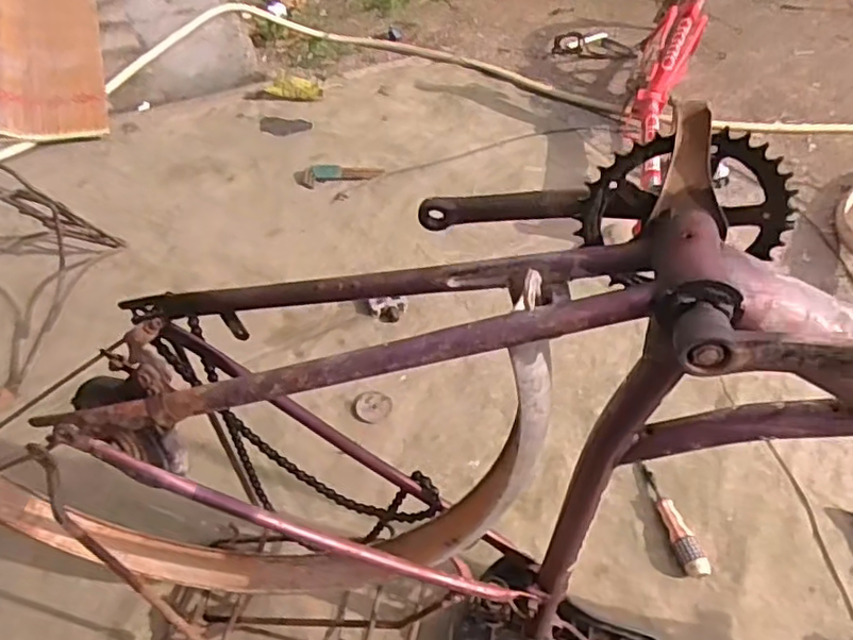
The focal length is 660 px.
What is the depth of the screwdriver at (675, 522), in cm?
93.2
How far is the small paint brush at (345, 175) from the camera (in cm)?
140.9
